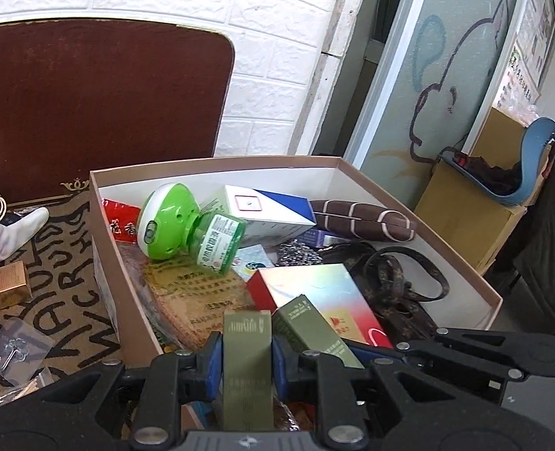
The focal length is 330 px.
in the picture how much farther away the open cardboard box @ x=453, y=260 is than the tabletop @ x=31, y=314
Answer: 8.3 centimeters
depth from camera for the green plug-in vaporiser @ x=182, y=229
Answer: 23.4 centimeters
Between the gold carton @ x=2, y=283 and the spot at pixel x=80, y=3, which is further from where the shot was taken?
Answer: The spot at pixel x=80, y=3
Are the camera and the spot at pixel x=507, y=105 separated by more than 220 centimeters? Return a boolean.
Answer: False
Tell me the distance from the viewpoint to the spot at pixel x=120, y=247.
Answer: 25.1 centimeters
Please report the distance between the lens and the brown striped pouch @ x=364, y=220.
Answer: 32.4 centimeters
